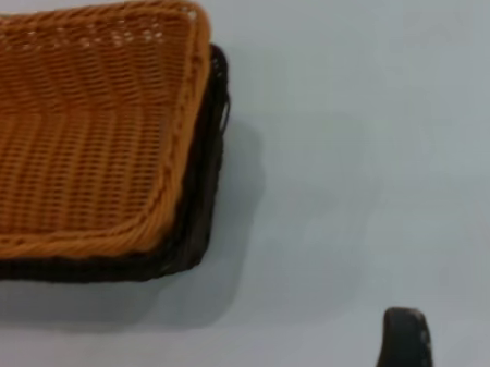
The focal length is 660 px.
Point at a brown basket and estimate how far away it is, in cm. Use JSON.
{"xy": [83, 124], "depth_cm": 57.8}
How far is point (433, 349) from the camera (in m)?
0.106
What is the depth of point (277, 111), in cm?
59.5
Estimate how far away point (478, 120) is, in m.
0.567
